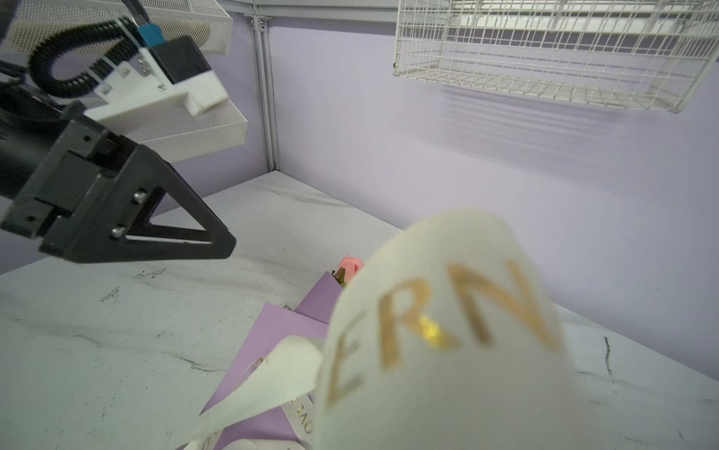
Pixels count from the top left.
Prompt: Compare the depth of the surface at (489, 207) and the surface at (313, 59); which is closer to the camera?
(A) the surface at (313, 59) (B) the surface at (489, 207)
Response: B

Prompt: Depth estimate for the surface at (582, 127), please.
(A) 760 millimeters (B) 362 millimeters
Response: B

Prompt: Is the surface at (211, 169) at less than 2000 millimeters from the camera?
(A) Yes (B) No
Response: A

Prompt: Distance of the surface at (263, 187) from camera < 430 millimeters?
(A) No (B) Yes
Response: A

Prompt: The surface at (213, 352) — depth?
(A) 615 millimeters (B) 337 millimeters (C) 184 millimeters (D) 1124 millimeters
Response: B

Prompt: At what distance from the camera does the surface at (56, 434) appear?
(A) 61 millimeters (B) 126 millimeters (C) 260 millimeters
Response: C

Prompt: What's the 3D distance the surface at (582, 127) to the surface at (213, 352)?
(A) 592 millimeters (B) 1289 millimeters
Response: A

Prompt: How far is the surface at (263, 187) to the surface at (313, 59)?
(A) 333 millimeters (B) 510 millimeters
Response: A

